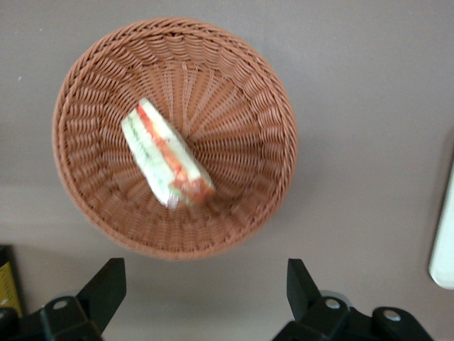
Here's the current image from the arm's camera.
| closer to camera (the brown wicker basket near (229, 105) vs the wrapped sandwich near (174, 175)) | the wrapped sandwich |
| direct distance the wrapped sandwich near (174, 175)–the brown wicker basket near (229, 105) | 137 mm |
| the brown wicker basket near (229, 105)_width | 288 mm |
